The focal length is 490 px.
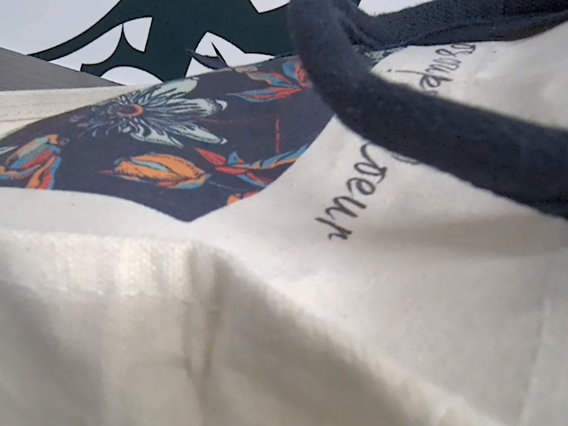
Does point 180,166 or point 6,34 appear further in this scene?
point 6,34

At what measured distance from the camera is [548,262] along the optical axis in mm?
77

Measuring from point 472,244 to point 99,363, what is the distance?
66 millimetres

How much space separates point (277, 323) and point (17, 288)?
0.158 ft

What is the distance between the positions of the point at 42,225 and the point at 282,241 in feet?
0.149

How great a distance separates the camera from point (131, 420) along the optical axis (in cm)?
8.1

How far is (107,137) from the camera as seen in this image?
149mm

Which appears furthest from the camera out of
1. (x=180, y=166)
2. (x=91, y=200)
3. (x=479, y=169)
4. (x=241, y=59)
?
(x=241, y=59)

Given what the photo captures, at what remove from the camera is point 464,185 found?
0.104 m

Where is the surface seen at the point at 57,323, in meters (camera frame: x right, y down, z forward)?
(-0.040, 0.018, 0.081)

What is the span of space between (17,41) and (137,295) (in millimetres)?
547

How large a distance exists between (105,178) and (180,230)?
0.049 meters

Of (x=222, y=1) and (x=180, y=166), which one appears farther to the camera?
(x=222, y=1)

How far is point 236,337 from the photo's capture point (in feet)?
0.254

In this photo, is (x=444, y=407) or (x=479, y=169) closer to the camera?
(x=444, y=407)

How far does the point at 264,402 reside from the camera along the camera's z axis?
75 millimetres

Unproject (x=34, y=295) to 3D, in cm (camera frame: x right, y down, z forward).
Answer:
(-4.4, 1.4, 8.1)

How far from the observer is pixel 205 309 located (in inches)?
3.15

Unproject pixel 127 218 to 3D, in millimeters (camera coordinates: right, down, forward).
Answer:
(-30, 1, 90)

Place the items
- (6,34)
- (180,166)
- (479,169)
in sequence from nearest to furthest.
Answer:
(479,169), (180,166), (6,34)

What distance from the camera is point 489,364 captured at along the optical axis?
65mm

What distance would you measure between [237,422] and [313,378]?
0.017 meters

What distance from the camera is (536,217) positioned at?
0.086 m
